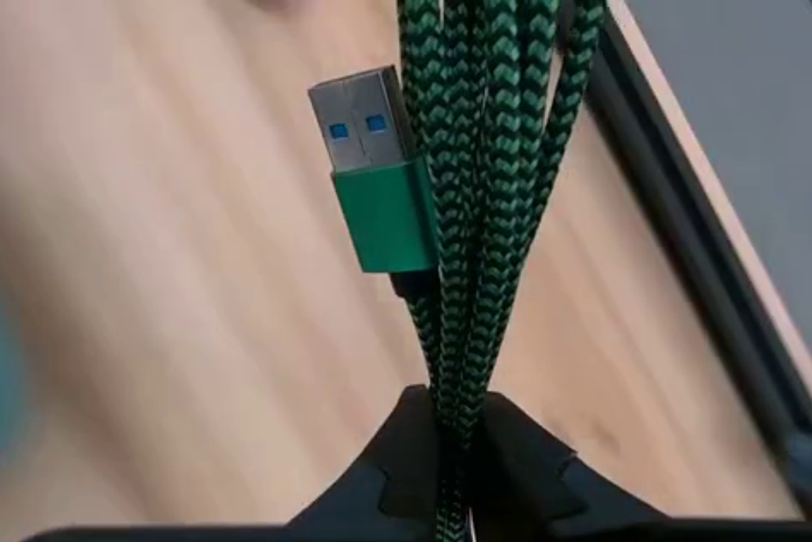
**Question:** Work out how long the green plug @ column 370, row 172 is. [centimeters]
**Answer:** roughly 2.9 centimeters

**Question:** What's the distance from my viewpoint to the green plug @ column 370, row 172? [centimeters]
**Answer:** roughly 8.0 centimeters

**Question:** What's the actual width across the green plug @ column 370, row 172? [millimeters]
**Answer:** roughly 14 millimeters

